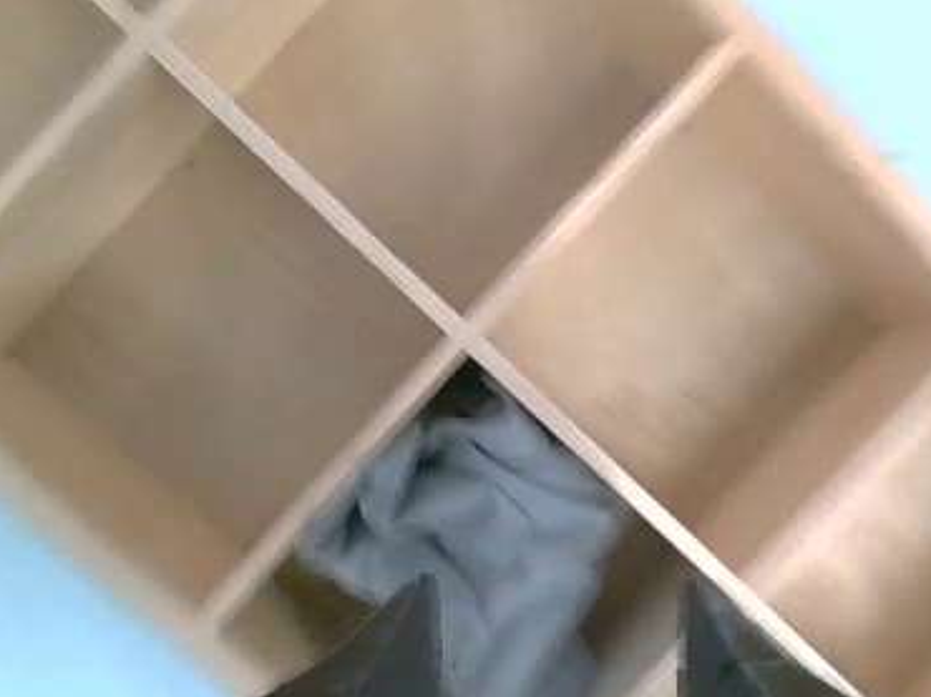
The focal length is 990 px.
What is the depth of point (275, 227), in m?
0.218
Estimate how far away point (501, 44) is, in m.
0.215
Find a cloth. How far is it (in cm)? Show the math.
Location: (474, 501)
Endpoints: (367, 468), (587, 688)
Apparent size = sqrt((587 - 367)^2 + (688 - 468)^2) = 311 px
Real size ≈ 6.7 cm
Distance = focal length * real size / apparent size = 990 * 6.7 / 311 = 21.3 cm
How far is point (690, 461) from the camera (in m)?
0.235
